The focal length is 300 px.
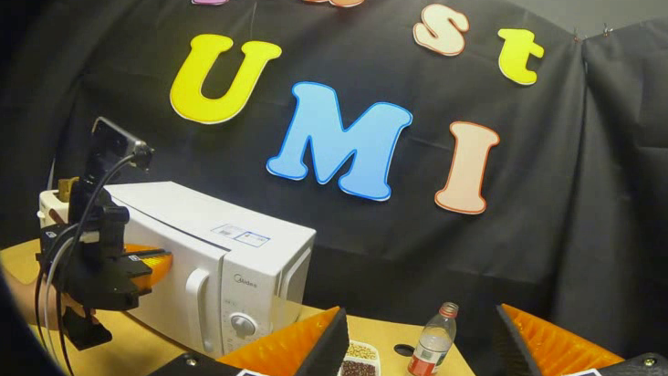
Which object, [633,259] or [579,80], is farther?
[579,80]

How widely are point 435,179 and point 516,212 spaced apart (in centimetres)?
27.9

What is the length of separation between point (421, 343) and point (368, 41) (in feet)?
2.907

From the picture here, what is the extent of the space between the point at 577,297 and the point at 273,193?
89.3cm

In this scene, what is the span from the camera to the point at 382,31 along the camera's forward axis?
30.85 inches

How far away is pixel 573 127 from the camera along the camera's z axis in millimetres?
686

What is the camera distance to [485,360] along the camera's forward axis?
0.705m

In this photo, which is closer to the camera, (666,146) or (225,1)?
(666,146)

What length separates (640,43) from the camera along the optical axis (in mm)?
431

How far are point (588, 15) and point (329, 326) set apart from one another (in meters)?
1.562

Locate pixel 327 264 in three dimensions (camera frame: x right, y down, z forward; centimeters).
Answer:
(-2.6, 23.3, 77.4)

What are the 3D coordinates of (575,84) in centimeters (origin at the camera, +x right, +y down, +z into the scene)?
(80.0, -43.0, 69.1)

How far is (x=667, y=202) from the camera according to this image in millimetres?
339

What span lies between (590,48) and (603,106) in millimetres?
328

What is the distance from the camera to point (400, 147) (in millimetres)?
772

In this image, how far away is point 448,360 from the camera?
19.86 inches

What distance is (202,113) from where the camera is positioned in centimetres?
78.8

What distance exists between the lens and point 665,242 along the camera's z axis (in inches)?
12.77

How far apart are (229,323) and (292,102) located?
640 millimetres

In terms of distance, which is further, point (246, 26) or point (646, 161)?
point (246, 26)

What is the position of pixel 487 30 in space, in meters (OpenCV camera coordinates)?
(0.486, -0.638, 0.774)
